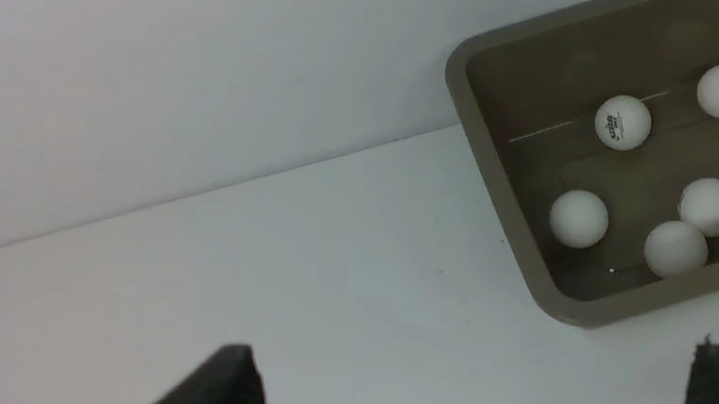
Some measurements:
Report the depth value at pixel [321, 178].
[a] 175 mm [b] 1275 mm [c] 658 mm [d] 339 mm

c

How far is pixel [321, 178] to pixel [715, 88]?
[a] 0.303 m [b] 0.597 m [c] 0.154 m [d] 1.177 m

a

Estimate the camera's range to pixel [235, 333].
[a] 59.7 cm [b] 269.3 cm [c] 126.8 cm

a

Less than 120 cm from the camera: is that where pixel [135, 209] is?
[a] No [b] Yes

b

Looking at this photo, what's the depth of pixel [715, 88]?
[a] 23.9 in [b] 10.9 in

a

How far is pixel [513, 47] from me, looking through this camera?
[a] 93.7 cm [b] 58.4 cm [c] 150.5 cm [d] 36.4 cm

b

